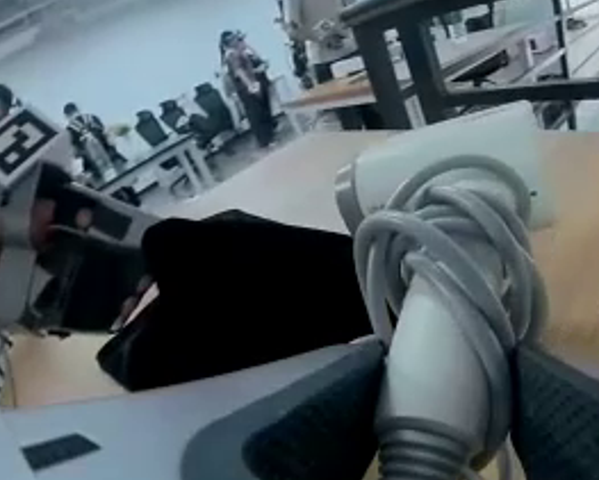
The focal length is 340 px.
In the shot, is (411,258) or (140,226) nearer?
(411,258)

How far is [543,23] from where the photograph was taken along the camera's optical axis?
3.622 ft

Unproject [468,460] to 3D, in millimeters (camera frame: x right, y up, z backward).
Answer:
(43, -68, -87)

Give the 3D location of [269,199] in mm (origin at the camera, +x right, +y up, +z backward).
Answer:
(-51, 68, -607)

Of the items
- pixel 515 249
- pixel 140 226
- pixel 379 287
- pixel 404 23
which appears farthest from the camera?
pixel 404 23

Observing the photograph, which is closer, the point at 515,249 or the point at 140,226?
the point at 515,249

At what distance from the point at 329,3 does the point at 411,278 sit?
2126 mm

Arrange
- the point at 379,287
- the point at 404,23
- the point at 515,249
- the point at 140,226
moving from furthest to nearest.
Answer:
1. the point at 404,23
2. the point at 140,226
3. the point at 379,287
4. the point at 515,249

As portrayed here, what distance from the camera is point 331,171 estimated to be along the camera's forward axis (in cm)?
57.2

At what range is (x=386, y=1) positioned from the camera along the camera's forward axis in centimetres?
55.6

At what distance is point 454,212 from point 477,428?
67 mm

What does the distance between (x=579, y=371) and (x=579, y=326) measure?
0.449ft

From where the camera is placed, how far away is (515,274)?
0.094 metres

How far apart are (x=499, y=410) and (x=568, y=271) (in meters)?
0.165

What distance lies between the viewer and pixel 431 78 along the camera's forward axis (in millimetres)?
594

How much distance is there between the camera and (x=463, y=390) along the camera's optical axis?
3.55 inches

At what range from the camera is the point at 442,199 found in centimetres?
10.3

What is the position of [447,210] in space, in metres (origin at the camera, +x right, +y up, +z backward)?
(0.046, 0.009, -0.103)

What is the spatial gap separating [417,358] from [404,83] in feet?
2.664

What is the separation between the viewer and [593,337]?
0.152m

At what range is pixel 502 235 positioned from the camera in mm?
94

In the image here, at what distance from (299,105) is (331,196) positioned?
1304 mm

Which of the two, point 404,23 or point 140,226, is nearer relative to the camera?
point 140,226
